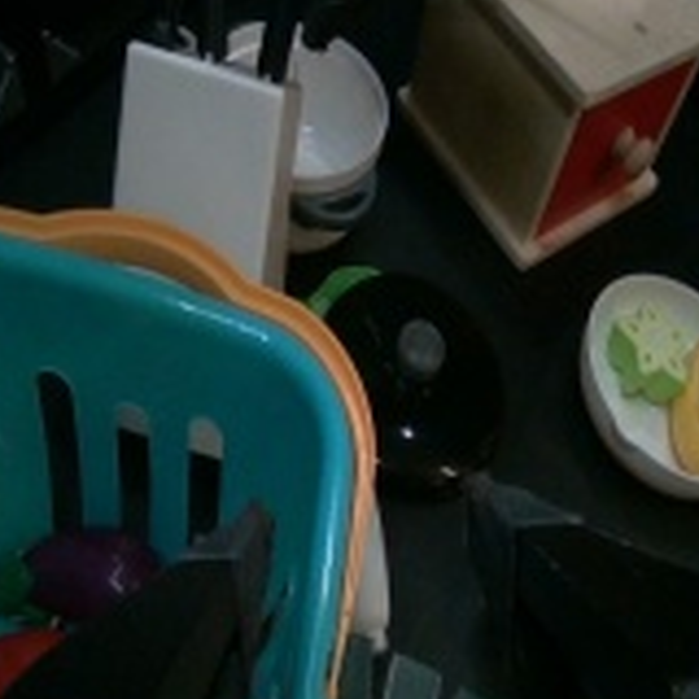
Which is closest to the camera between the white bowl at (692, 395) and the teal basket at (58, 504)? teal basket
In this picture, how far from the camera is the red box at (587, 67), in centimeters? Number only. 39.7
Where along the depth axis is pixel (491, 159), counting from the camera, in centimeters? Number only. 46.0
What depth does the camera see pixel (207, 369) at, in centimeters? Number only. 24.4
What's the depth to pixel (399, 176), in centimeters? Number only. 47.9
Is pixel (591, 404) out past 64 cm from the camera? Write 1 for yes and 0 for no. 0
